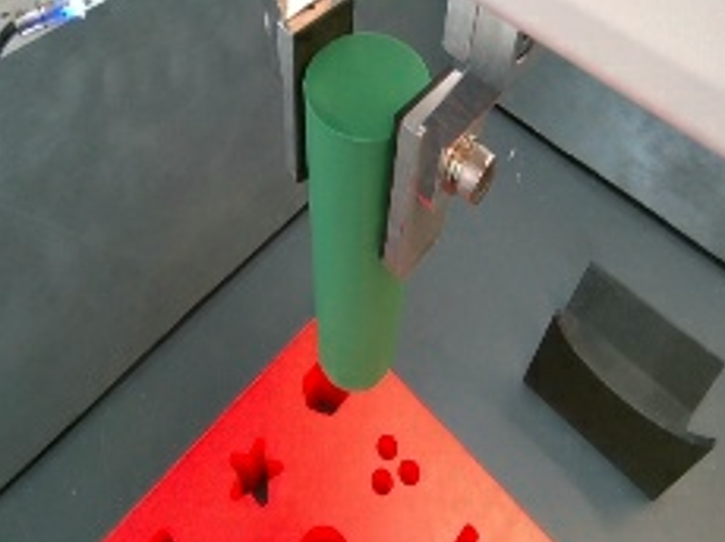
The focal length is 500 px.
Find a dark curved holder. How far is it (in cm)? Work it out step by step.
Location: (628, 370)
Opposite edges: (580, 432), (677, 328)
Apparent span = √((677 - 580)² + (432 - 328)²) = 142 px
Real span ≈ 12.0 cm
Depth = focal length · real span / apparent span = 500 · 12.0 / 142 = 42.3 cm
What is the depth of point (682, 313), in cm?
47.2
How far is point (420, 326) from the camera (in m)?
0.462
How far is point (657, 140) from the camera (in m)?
0.519
